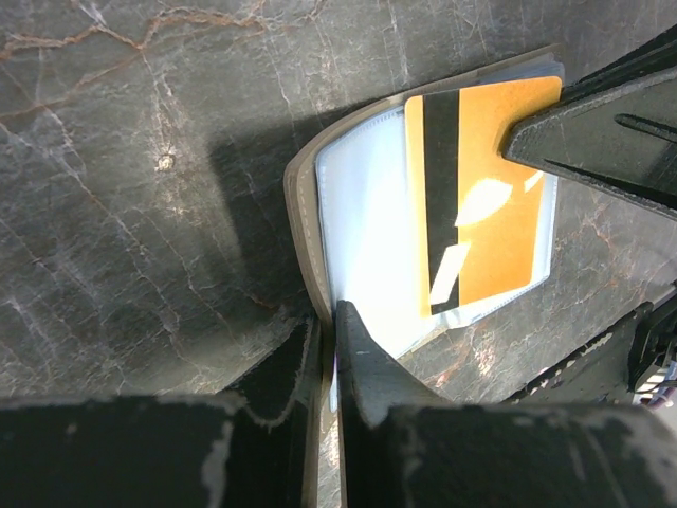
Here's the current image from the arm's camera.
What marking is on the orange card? A wide black stripe
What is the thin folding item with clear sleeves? A card holder or wallet
Does the hand's line of travel pass the credit card located at [482, 255] at a distance of 0.03 meters or less? Yes or no? No.
Given the gripper's current pointing direction, how far ahead of the fingertips is the credit card located at [482, 255] (m)? Tell me briefly. Estimated 0.034 meters.
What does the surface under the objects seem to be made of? It looks like dark grey stone, possibly marble or a marble-look material.
